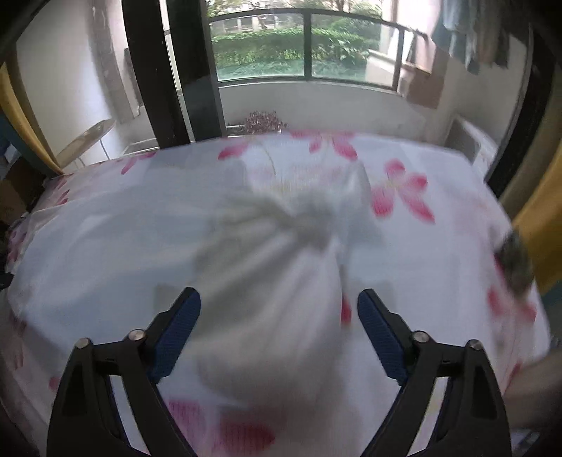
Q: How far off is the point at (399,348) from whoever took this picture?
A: ~6.7 centimeters
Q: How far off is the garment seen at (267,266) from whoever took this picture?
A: ~17.3 centimeters
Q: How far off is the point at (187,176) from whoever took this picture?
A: ~25.9 centimeters
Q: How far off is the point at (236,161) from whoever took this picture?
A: ~26.8 centimeters
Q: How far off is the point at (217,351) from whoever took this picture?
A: ~13.2 centimeters
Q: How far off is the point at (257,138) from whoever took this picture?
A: ~30.2 centimeters
